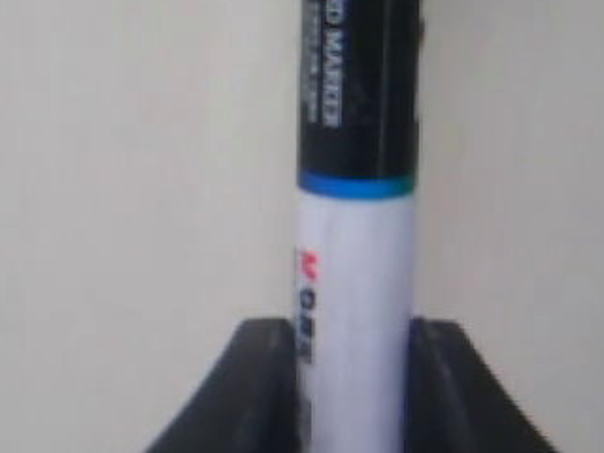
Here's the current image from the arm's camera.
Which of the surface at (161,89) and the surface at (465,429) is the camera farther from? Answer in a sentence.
The surface at (161,89) is deeper.
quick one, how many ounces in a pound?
16 ounces
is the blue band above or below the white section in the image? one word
Above
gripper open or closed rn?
Closed on the marker
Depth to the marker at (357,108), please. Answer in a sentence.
The marker at (357,108) sits about 0.094 meters away.
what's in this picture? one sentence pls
A white and black marker with a blue band is held between two dark gripper fingers against a plain, light background.
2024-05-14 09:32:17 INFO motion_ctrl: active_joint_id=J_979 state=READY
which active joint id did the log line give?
J_979
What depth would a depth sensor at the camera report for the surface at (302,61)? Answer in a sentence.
The surface at (302,61) sits about 0.098 meters away.
